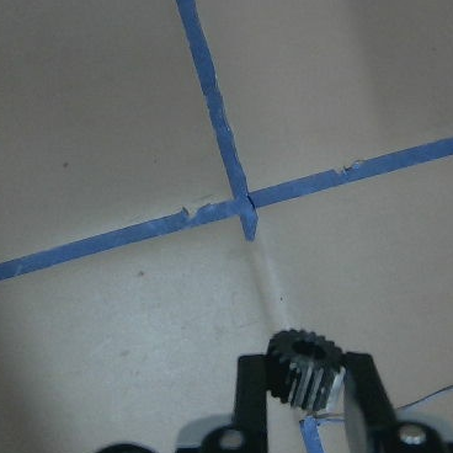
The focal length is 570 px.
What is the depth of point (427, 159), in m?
0.321
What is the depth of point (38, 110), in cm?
32.1
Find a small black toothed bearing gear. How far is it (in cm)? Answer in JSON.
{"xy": [302, 360], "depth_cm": 15.0}
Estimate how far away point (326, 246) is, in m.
0.330
